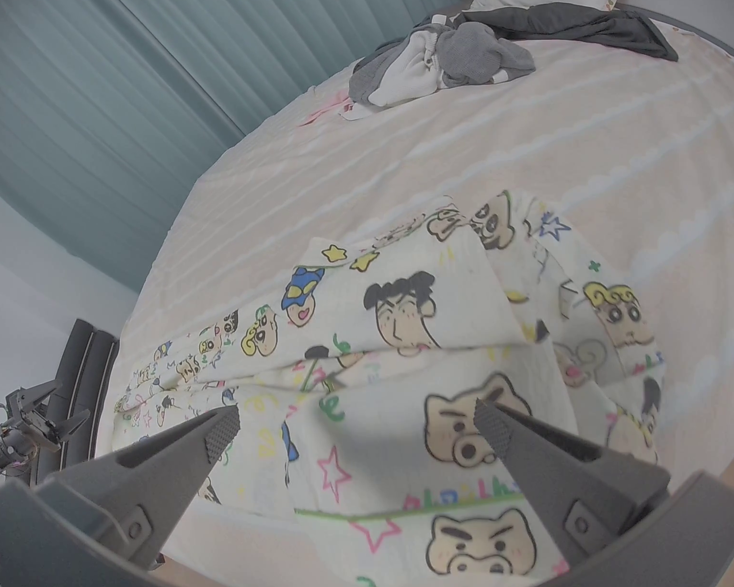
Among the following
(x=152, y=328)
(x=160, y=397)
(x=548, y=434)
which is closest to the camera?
(x=548, y=434)

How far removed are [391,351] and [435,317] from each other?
56mm

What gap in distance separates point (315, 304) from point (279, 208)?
0.819 ft

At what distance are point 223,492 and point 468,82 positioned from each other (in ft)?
1.939

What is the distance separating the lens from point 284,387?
6.68 inches

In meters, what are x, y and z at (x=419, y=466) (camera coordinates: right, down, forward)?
(0.026, 0.082, 0.103)

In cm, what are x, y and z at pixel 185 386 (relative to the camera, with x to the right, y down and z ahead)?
(-20.5, 10.9, 23.1)

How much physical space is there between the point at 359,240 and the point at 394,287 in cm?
10.2

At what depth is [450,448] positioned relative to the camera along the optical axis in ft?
0.336

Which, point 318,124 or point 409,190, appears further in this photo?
point 318,124

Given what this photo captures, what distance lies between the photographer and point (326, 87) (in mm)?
758

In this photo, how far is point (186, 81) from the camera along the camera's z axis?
83.7 centimetres

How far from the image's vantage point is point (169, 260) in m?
0.574

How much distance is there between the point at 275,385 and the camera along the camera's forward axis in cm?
17.4

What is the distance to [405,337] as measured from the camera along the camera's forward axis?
13.1cm

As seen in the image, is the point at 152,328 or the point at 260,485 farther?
the point at 152,328

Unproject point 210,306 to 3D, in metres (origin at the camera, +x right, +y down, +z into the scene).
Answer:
(-0.226, 0.020, 0.319)

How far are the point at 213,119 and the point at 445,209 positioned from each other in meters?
1.556

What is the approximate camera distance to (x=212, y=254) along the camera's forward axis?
0.412 meters

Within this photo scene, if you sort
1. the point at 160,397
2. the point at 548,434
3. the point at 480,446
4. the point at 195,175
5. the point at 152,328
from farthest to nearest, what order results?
the point at 195,175 > the point at 152,328 > the point at 160,397 > the point at 480,446 > the point at 548,434

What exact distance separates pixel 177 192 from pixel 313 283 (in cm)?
173.2

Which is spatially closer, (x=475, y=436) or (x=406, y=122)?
(x=475, y=436)

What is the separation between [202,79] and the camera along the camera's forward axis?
85.7 centimetres
